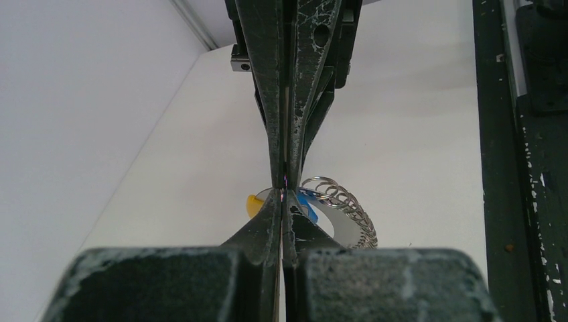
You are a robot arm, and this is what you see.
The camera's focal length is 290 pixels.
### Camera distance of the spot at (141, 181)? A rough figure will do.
About 628 millimetres.

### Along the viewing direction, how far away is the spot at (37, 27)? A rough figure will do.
About 542 millimetres.

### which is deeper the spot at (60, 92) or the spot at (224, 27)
The spot at (224, 27).

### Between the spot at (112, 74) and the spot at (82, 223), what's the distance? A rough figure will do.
About 335 millimetres.

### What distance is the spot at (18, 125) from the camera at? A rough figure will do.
About 516 millimetres.

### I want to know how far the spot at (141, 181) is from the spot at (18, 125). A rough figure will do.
About 229 millimetres.

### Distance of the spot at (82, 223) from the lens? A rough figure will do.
About 599 millimetres.

